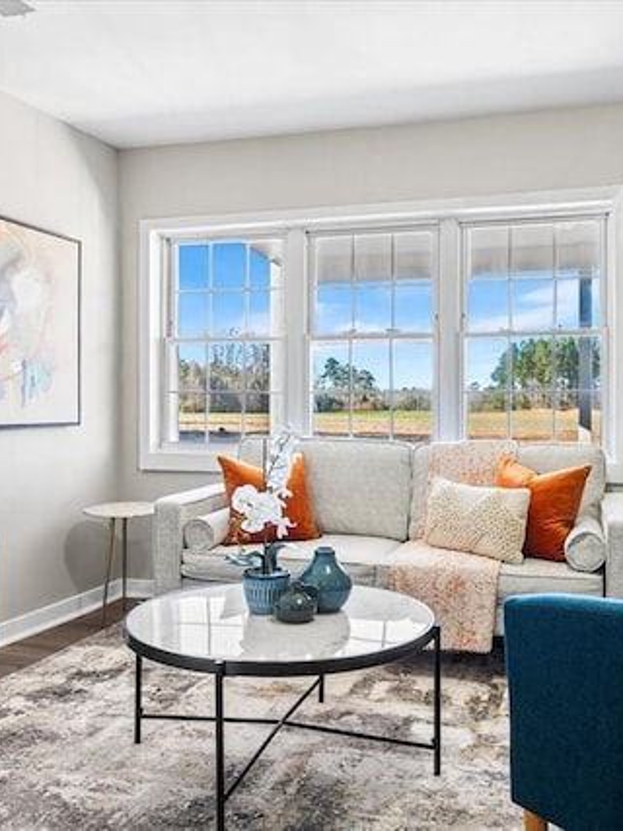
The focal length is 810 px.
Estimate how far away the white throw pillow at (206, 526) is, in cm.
352.9
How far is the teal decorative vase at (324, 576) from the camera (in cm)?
246.8
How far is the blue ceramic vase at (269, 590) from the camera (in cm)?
243.0
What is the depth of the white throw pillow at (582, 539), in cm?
318.0
